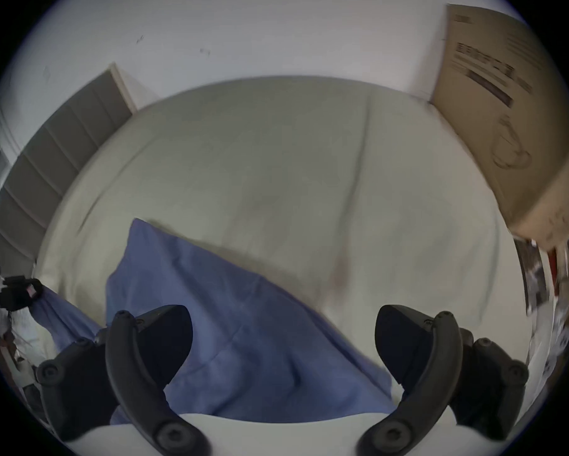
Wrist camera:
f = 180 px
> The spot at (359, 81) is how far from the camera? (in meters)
0.460 m.
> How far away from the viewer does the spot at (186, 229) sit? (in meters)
0.189 m.
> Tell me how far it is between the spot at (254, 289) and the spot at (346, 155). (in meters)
0.217 m.
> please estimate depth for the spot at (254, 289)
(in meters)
0.151 m.
